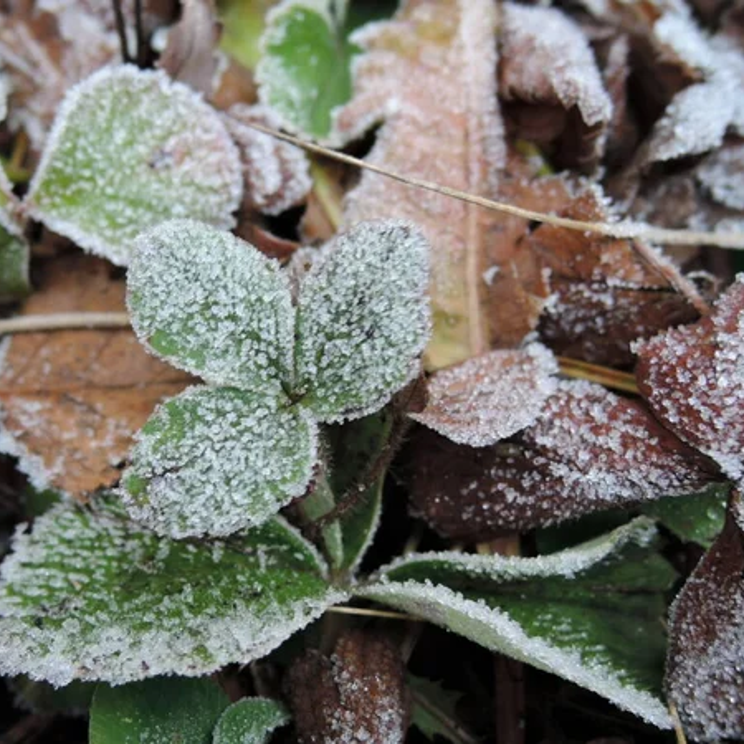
Prompt: Now determine: point (536, 70) or the curled dry leaf @ (553, 468), which is farther from the camera? Answer in JSON.
Response: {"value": "point (536, 70)"}

Prompt: Length of the straight line joining point (212, 607) and the curled dry leaf @ (553, 468)? [cm] Answer in JSON.
Response: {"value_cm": 4.5}

Prompt: Determine whether point (212, 607) or point (334, 28) is closer to the camera. Answer in JSON.
Response: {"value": "point (212, 607)"}

Prompt: For this image, determine the depth of point (597, 455). [cm] Answer in JSON.
Response: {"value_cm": 14.4}

Prompt: Kindly provide the distance between point (597, 455) and point (536, 70). [cm] Answer in JSON.
Response: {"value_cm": 5.9}

